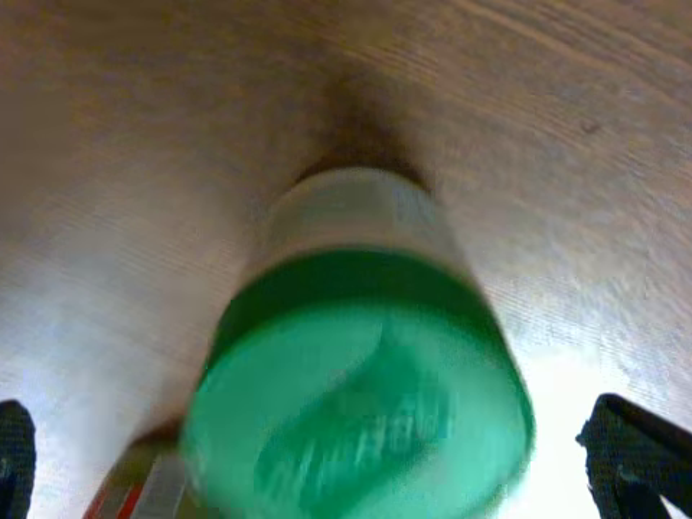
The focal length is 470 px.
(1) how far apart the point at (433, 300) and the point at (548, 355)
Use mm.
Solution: 127 millimeters
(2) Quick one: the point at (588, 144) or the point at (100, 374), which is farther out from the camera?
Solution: the point at (100, 374)
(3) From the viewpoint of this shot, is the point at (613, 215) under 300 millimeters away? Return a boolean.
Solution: true
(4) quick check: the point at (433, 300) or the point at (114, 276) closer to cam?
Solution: the point at (433, 300)
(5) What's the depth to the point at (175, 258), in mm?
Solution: 166 millimeters
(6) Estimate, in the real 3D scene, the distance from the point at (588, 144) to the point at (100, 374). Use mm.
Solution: 200 millimeters
